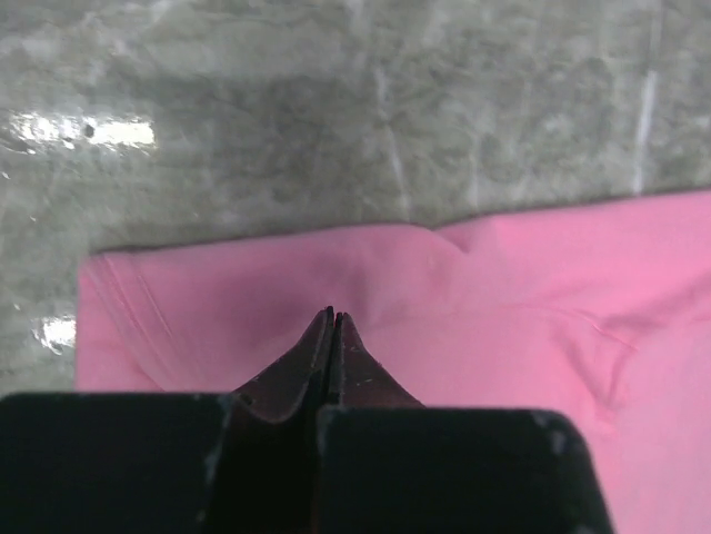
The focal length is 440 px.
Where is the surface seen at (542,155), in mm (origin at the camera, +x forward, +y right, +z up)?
(186, 81, 49)

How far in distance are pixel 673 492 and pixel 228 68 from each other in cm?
35.7

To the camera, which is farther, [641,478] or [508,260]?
[641,478]

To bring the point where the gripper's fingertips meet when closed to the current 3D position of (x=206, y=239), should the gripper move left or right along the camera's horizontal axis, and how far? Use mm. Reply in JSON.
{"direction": "left", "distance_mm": 46}

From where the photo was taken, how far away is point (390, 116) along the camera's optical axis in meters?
0.161

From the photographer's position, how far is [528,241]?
19.1 centimetres

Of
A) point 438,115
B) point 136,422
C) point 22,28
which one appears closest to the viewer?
point 136,422

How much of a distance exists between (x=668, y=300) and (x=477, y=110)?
153 mm

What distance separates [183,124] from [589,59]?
165 millimetres

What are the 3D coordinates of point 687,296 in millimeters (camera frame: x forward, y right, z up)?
(231, 179, -14)

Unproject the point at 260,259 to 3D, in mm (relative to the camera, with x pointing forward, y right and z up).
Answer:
(159, -34, 4)

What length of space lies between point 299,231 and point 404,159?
1.94 inches

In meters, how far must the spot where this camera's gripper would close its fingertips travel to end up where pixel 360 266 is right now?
0.030

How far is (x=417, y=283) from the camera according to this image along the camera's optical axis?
0.591ft

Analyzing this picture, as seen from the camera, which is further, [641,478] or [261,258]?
[641,478]

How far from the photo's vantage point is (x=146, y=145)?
0.139 m

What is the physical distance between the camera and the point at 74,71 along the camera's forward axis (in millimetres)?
128

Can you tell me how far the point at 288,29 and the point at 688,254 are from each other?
0.727ft

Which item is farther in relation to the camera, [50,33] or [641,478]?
[641,478]

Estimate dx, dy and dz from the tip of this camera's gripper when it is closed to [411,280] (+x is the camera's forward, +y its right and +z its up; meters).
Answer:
(0.030, 0.030, 0.013)

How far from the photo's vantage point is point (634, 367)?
0.235 meters

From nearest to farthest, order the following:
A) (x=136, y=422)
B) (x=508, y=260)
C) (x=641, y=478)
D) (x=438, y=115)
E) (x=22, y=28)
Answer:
1. (x=136, y=422)
2. (x=22, y=28)
3. (x=438, y=115)
4. (x=508, y=260)
5. (x=641, y=478)

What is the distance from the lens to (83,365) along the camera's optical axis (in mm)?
149

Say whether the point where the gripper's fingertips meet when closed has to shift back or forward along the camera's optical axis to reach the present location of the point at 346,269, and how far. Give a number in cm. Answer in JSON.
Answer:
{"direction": "forward", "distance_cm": 2.0}

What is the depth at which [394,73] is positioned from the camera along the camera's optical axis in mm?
157

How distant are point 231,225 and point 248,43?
60 mm

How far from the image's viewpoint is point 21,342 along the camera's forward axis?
143 millimetres
